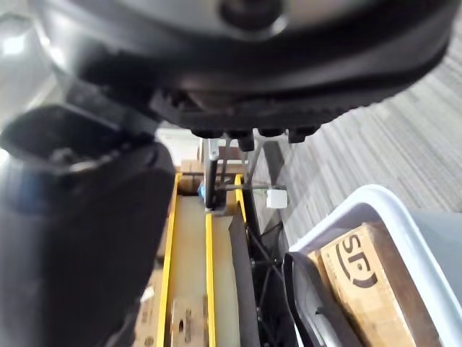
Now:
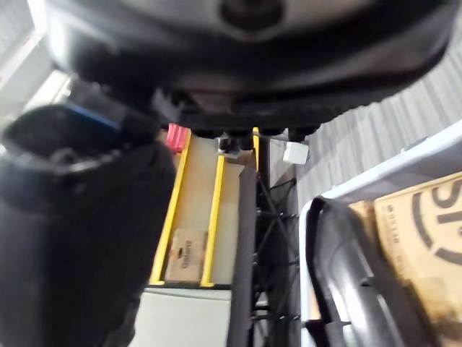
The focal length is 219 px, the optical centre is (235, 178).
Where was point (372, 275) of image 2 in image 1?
[322, 305]
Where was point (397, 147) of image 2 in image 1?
[351, 188]
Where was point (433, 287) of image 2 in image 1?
[357, 305]
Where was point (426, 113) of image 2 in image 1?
[363, 159]
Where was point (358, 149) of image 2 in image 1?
[323, 192]
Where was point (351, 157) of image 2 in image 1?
[320, 199]
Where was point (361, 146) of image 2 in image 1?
[325, 189]
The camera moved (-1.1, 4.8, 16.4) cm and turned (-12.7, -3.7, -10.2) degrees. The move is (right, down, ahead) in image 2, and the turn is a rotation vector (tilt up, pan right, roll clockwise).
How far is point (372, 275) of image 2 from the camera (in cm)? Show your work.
Same point in image 1: (322, 305)
Lens distortion: small
With the camera's turn undone = (322, 305) rotated by (12.7, 3.7, 10.2) degrees = (311, 262)
Shift in x = 311 - 372 = -61 px
Pixels from centre = 311 - 235 = 76 px
Depth = (focal length * move right - pixels from centre * move ahead) / shift = (219 * (-1.1) - 76 * 16.4) / (-61) = (-240.9 - 1246.4) / (-61) = -1487.3 / (-61) = 24.4 cm
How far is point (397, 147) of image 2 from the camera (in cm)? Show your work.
Same point in image 1: (351, 188)
Lens distortion: small
With the camera's turn undone = (351, 188) rotated by (12.7, 3.7, 10.2) degrees = (371, 162)
Shift in x = 371 - 397 = -26 px
Pixels from centre = 371 - 235 = 136 px
Depth = (focal length * move right - pixels from centre * move ahead) / shift = (219 * (-1.1) - 136 * 16.4) / (-26) = (-240.9 - 2230.4) / (-26) = -2471.3 / (-26) = 95.1 cm
